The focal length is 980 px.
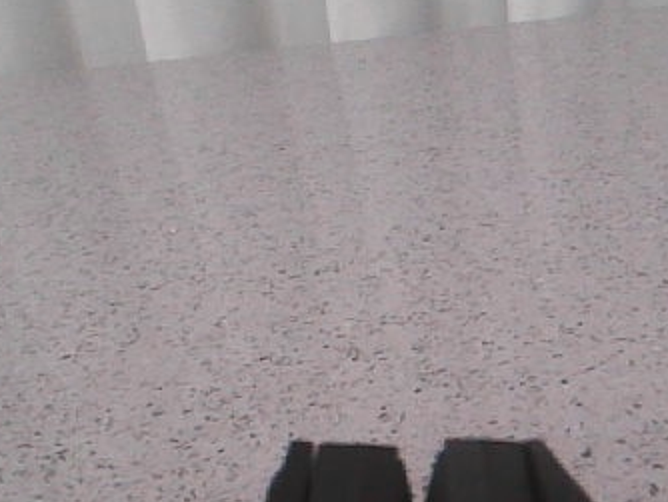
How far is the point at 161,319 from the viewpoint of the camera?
1.141 ft

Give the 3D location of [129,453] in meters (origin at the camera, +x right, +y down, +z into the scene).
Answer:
(-0.056, 0.056, 0.274)

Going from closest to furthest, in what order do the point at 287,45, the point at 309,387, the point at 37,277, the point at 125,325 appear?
the point at 309,387 < the point at 125,325 < the point at 37,277 < the point at 287,45

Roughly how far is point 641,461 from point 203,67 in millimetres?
524

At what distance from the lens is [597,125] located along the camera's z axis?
1.542 feet

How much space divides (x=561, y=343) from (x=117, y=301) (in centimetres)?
16.6

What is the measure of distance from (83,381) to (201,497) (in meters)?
0.082

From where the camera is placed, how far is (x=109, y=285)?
1.252 ft

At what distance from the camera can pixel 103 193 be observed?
0.480m

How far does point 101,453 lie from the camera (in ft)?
0.908

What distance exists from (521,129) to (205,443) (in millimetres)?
268

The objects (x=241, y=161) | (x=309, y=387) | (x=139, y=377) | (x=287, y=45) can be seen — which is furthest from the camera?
(x=287, y=45)

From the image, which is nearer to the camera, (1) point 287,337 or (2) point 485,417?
(2) point 485,417

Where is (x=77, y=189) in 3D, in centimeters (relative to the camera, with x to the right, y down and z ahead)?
(-12.4, -3.0, 49.2)

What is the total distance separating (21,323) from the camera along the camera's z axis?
0.362 m

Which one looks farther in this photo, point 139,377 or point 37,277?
point 37,277

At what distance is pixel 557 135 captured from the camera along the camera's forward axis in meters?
0.463

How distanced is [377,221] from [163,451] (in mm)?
156

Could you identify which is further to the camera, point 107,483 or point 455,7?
point 455,7

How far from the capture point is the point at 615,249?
13.49 inches

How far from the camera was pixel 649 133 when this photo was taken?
0.448 metres

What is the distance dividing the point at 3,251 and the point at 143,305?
10.3 cm

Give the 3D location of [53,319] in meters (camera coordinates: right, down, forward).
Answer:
(-0.100, 0.025, 0.362)
